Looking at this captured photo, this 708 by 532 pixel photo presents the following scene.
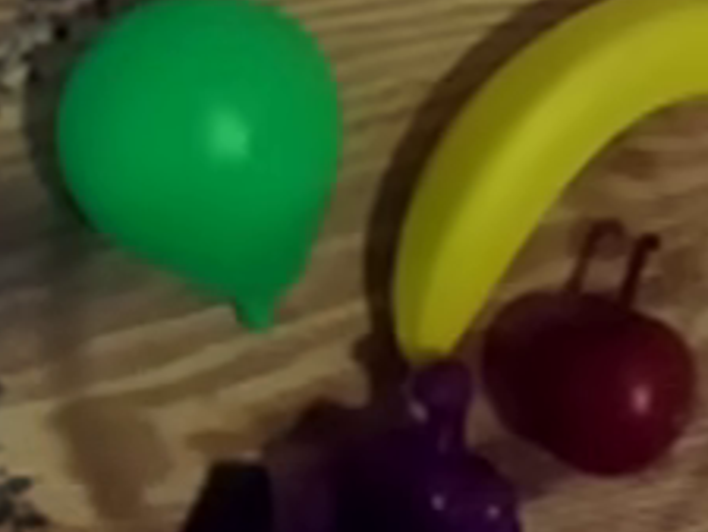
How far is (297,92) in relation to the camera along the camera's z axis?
11.45 inches

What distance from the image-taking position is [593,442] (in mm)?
350

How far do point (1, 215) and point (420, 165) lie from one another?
12.4 centimetres

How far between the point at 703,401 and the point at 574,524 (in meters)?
0.06

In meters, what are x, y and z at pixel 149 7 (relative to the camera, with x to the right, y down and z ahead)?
(-0.050, -0.063, 0.292)

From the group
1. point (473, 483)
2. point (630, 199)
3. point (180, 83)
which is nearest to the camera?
point (180, 83)

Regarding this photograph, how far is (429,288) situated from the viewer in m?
0.34

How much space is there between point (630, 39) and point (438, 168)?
0.219 ft

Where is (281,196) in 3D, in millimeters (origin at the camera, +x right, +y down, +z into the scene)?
(-18, -17, 298)

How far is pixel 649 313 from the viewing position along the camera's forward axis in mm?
390

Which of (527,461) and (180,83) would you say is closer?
(180,83)

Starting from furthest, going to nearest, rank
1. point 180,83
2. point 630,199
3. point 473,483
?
1. point 630,199
2. point 473,483
3. point 180,83

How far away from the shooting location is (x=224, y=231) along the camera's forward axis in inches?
11.82

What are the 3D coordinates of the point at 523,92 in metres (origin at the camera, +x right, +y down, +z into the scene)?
(0.048, -0.048, 0.337)

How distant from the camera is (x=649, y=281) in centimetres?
38.9

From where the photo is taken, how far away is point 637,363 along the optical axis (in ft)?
1.13

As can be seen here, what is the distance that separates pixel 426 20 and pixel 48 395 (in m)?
0.15

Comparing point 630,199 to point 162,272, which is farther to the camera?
point 630,199

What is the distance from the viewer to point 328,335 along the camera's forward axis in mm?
365

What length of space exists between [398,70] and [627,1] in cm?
7.1

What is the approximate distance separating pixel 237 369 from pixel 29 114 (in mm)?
97

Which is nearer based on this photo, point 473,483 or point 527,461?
point 473,483

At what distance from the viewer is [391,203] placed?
363 mm
